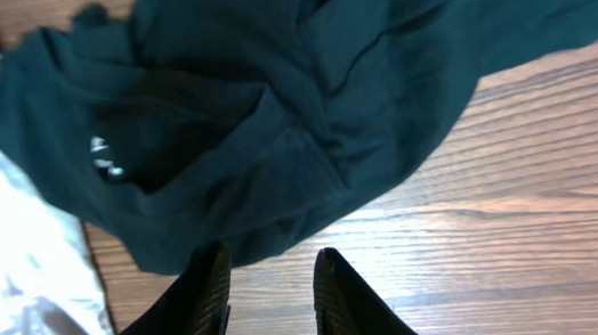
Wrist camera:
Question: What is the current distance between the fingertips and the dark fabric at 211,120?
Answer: Around 5.2 inches to the dark fabric at 211,120.

